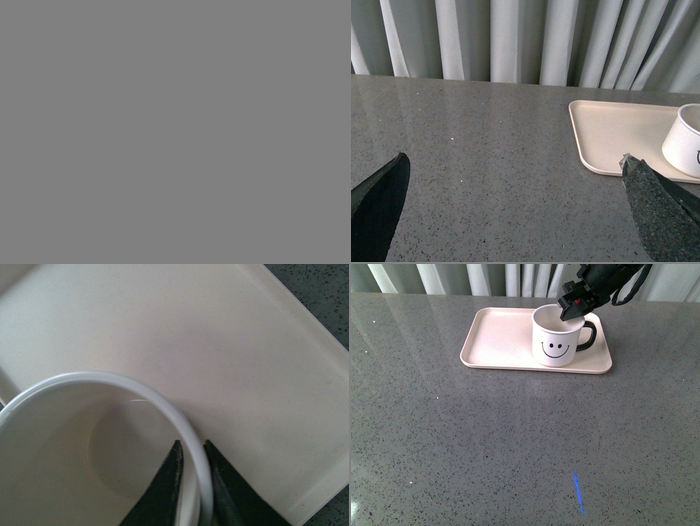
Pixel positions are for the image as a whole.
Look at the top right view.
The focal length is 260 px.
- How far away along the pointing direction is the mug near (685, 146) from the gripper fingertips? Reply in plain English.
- Along the tool axis, the mug near (685, 146) sits beyond the tool tip by 9.1 in.
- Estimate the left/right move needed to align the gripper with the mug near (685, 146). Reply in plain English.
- With respect to the gripper tips, the lateral displacement of the mug near (685, 146) is 11.2 in right.
